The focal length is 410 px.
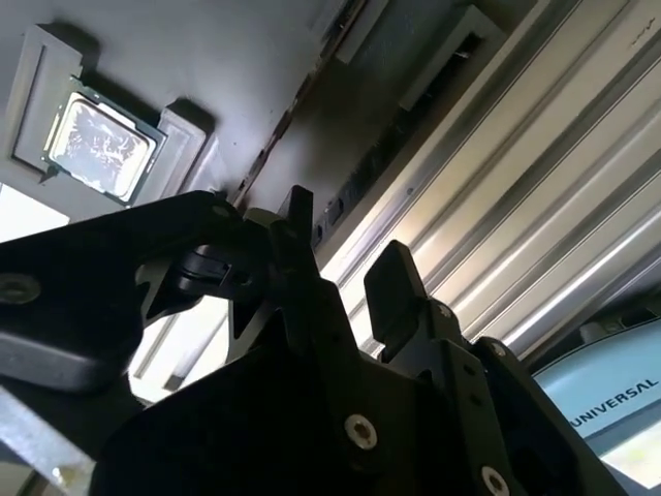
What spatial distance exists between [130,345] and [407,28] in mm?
133

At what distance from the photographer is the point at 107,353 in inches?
2.50

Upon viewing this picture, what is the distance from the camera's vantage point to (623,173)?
0.576 feet

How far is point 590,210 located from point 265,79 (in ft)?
0.50

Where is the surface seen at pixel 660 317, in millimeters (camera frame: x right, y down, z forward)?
(152, 32, 186)

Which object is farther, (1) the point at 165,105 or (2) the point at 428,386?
(1) the point at 165,105

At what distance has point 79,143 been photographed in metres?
0.15

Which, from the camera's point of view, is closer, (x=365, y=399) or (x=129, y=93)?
(x=365, y=399)

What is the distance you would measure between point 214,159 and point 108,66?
49 mm

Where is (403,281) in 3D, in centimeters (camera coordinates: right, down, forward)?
(2.4, 1.1, 13.1)

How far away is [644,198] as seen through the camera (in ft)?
0.59

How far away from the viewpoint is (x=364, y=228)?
0.621 ft

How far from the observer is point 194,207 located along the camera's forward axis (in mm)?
103

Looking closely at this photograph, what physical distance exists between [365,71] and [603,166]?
11.2 centimetres

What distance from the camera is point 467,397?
0.261ft

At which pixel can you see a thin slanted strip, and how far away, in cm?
(300,97), 15.2 cm

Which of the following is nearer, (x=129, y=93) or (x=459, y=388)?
(x=459, y=388)

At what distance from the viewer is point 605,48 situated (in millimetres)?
151
